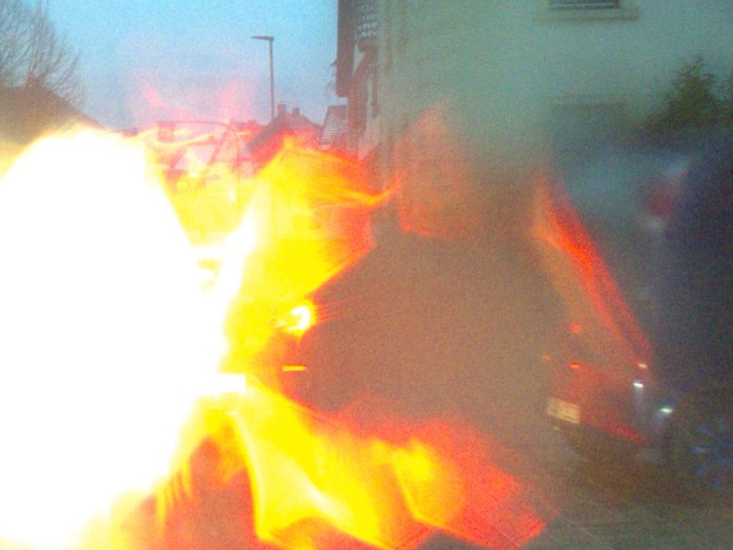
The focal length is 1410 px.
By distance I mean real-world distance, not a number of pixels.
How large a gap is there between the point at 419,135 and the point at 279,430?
14.0 meters

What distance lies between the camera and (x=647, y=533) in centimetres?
716

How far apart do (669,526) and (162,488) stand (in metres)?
3.53

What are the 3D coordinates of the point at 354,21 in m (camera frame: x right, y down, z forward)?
(-0.31, -6.32, 36.87)

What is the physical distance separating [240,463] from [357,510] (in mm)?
1856

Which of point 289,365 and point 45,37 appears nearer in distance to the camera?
point 289,365

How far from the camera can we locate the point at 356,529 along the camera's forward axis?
24.7ft

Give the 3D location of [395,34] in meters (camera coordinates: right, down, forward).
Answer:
(0.54, -4.25, 26.26)

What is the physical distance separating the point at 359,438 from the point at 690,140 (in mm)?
11167

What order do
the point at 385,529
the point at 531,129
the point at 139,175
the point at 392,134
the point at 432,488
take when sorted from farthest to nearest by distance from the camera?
the point at 139,175 > the point at 392,134 > the point at 531,129 > the point at 432,488 > the point at 385,529

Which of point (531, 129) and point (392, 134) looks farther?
point (392, 134)

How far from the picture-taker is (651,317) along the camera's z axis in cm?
778

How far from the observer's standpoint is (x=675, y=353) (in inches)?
305

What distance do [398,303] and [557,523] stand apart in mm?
15258

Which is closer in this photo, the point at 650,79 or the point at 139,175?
the point at 650,79

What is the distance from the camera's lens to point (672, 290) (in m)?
7.80

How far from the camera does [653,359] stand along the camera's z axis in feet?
25.4

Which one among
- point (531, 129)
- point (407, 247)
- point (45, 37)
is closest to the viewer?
point (531, 129)

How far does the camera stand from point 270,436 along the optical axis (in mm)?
9672

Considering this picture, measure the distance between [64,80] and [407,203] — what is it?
2995cm

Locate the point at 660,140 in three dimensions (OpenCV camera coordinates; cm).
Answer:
(408, -179, 2027)

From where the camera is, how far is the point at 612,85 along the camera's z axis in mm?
21993

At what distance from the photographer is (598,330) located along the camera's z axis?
811cm
